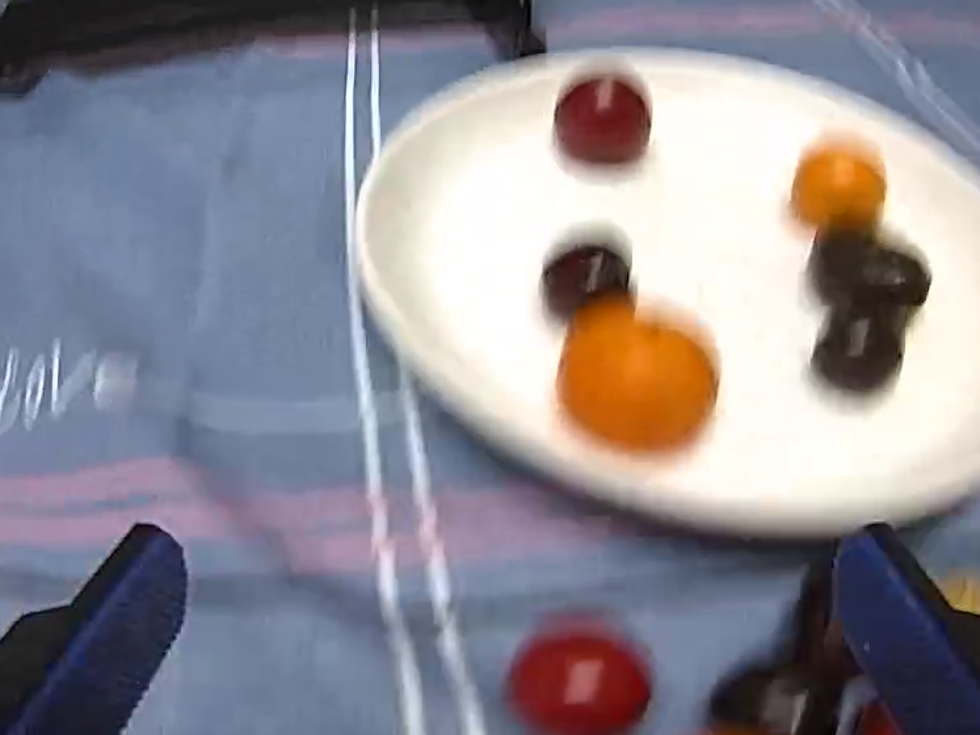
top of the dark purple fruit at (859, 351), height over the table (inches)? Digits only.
0.9
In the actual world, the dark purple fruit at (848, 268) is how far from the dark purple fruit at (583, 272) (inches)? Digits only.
3.8
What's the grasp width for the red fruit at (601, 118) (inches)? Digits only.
1.6
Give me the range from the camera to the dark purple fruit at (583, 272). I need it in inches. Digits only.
10.0
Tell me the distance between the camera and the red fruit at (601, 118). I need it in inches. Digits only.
12.7
